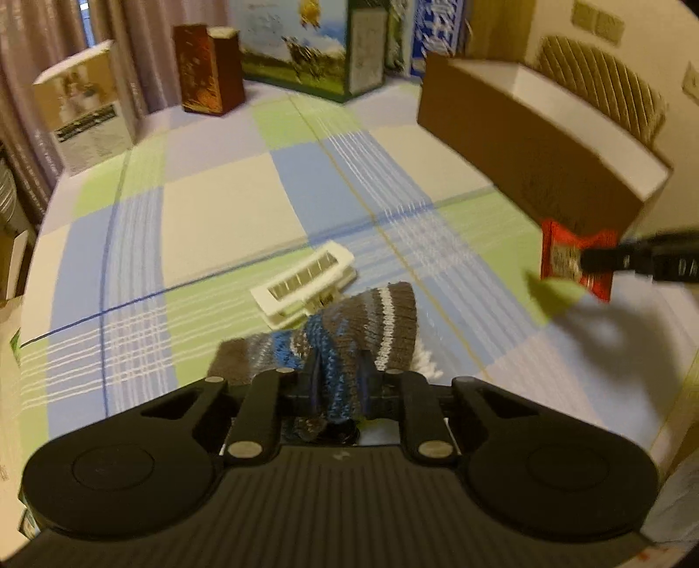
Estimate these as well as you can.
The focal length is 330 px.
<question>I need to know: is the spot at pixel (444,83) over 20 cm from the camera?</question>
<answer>yes</answer>
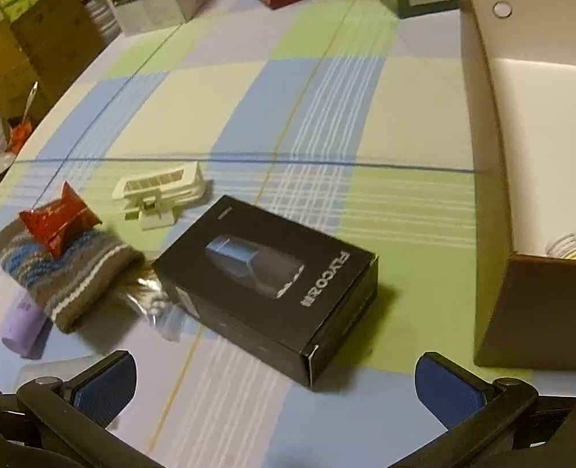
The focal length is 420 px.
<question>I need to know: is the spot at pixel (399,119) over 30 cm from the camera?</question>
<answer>yes</answer>
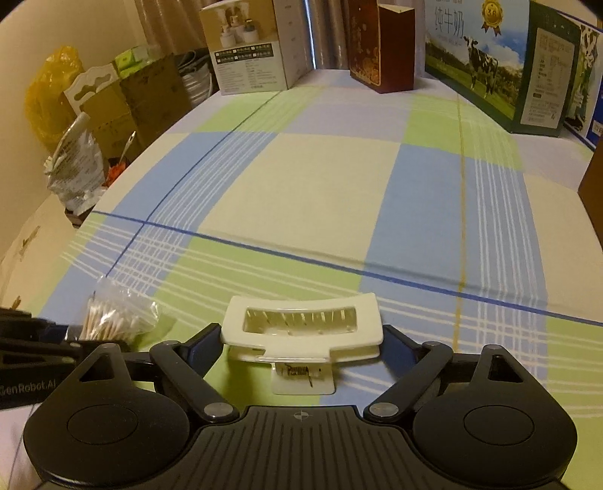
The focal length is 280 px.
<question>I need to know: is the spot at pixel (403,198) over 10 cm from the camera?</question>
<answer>yes</answer>
